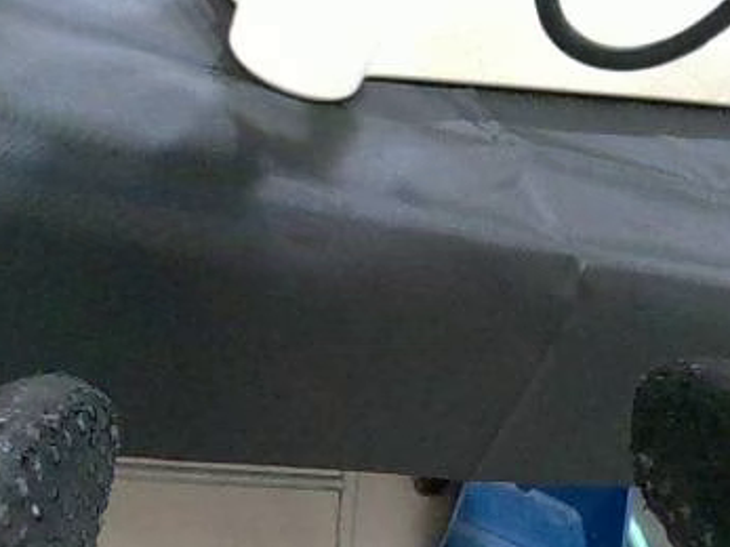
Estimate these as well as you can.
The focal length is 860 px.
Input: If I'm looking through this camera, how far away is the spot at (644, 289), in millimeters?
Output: 305 mm
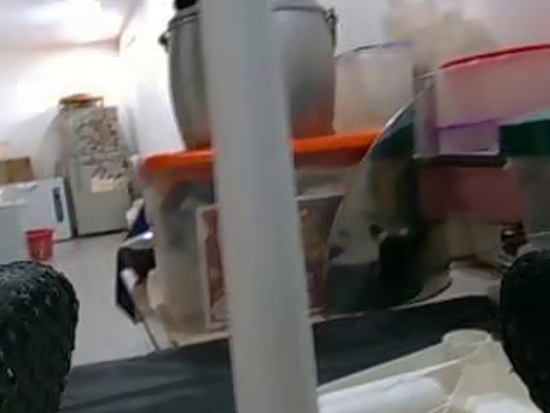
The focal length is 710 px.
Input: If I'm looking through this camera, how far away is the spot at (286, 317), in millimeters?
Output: 250 mm
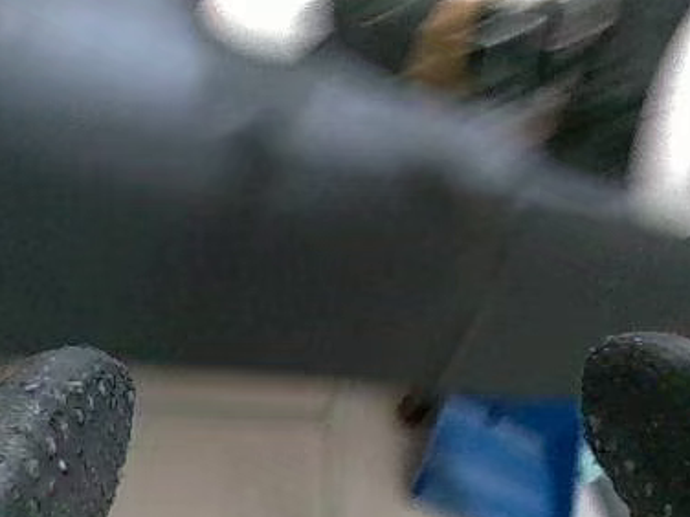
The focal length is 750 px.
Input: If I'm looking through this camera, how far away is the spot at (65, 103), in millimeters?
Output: 227 mm
